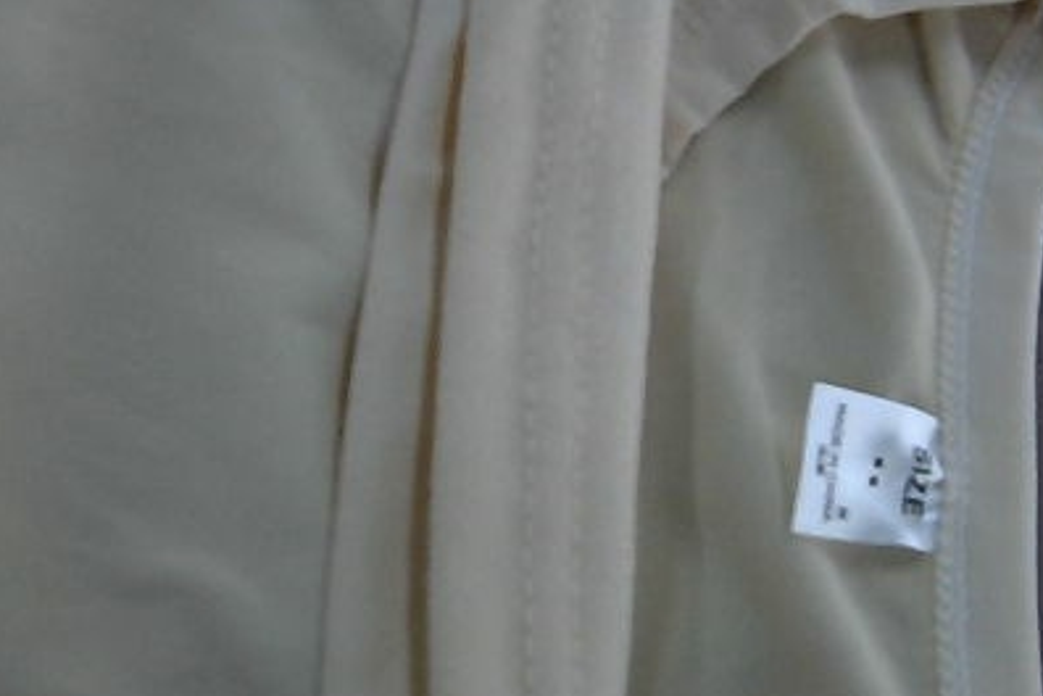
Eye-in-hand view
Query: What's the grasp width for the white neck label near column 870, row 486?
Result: Measured across, the white neck label near column 870, row 486 comes to 2.0 cm.
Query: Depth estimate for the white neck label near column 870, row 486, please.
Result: The distance from the camera to the white neck label near column 870, row 486 is 17.1 cm.
